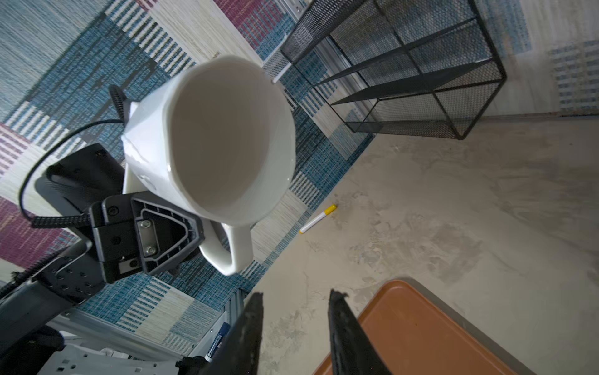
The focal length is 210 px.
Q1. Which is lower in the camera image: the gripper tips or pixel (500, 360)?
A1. pixel (500, 360)

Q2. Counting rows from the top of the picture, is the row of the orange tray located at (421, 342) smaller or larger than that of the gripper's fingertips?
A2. larger

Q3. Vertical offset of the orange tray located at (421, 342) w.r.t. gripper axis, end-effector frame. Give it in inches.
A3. 8.6 inches down

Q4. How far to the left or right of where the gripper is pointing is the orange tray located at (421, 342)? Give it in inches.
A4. 6.8 inches to the right

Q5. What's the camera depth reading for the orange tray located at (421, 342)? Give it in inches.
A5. 11.2 inches

